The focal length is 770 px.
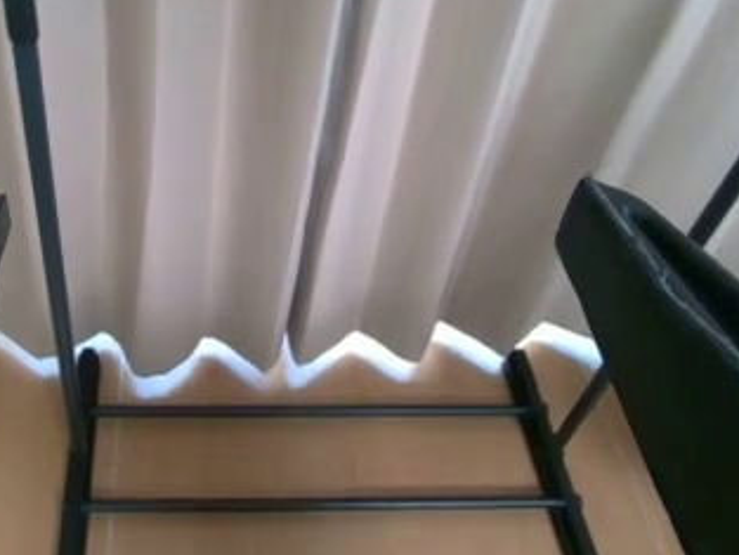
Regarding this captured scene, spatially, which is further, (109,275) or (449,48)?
(109,275)

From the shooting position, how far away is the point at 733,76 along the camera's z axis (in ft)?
3.639

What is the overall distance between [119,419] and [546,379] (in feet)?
2.506

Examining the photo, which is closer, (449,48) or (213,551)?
(449,48)

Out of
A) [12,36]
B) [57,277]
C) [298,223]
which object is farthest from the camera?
[298,223]

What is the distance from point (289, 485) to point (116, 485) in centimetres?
26.9

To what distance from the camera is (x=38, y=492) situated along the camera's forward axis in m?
1.134

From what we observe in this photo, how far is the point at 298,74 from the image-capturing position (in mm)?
922

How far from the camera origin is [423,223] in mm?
1186

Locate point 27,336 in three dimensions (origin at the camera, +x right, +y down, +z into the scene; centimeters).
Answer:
(-59.1, 10.3, 126.3)

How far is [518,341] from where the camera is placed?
1.441 m

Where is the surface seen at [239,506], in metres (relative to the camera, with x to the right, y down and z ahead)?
(-0.201, 0.349, 1.178)

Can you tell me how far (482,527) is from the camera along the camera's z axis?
4.117 feet

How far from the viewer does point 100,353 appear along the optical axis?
1.311 metres

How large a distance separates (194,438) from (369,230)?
443 millimetres

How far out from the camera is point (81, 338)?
1.276m

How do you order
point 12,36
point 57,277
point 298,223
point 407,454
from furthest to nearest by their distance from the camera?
point 407,454
point 298,223
point 57,277
point 12,36

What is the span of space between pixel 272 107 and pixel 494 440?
708 millimetres

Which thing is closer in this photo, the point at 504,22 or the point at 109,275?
the point at 504,22

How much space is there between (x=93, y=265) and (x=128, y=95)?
1.139ft

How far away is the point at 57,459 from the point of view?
1.176m

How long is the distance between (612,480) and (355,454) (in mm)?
421

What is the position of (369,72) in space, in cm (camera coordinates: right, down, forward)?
(-0.3, -24.7, 93.4)
